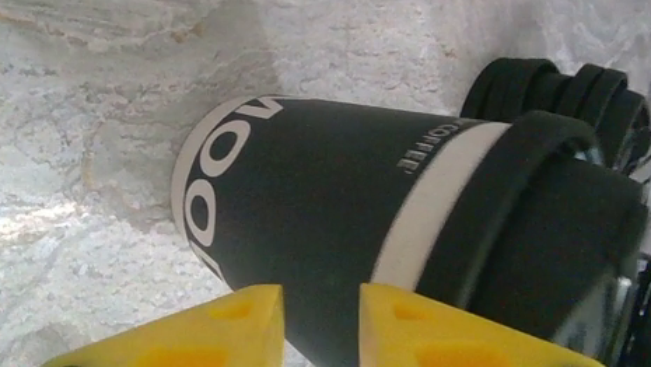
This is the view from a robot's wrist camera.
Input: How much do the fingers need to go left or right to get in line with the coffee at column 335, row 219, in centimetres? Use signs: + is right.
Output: 0.3
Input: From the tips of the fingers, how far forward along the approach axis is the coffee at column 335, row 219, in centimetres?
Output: 3.2
